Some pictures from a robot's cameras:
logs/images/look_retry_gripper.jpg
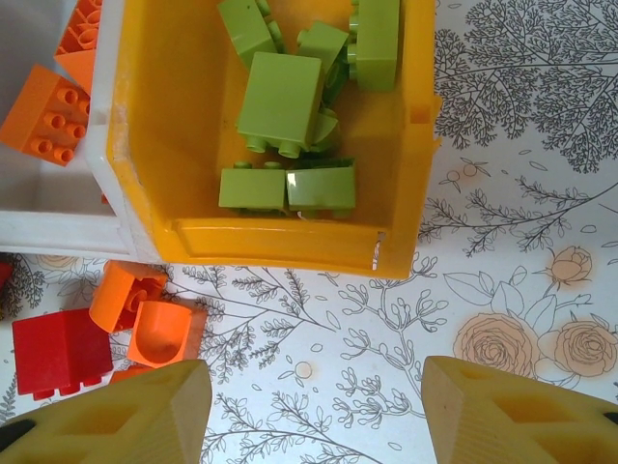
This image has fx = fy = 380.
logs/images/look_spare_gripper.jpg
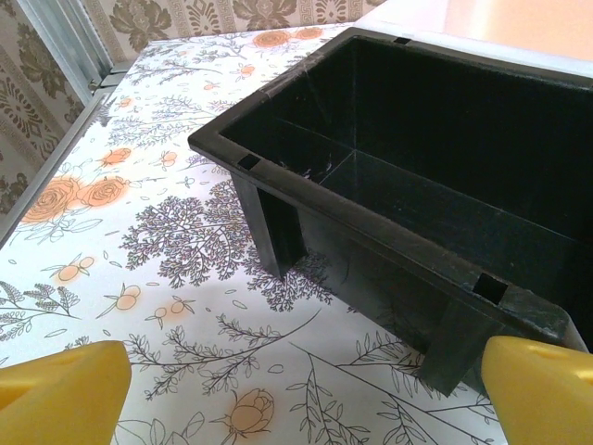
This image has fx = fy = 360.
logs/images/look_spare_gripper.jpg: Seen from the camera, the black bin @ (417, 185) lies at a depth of 0.222 meters.
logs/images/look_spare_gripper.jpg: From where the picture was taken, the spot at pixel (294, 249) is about 0.176 meters away.
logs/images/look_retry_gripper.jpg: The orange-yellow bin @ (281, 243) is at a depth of 0.168 meters.
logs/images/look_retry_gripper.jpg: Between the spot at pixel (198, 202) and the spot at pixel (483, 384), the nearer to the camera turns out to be the spot at pixel (483, 384).
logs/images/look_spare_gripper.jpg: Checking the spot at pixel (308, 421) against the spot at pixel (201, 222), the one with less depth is the spot at pixel (308, 421).
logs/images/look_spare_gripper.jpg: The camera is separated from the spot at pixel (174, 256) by 0.211 meters.
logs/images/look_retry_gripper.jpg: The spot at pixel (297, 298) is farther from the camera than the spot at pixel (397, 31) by 0.030 meters.
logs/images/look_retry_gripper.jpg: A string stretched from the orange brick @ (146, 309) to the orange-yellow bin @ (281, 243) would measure 0.090 meters.
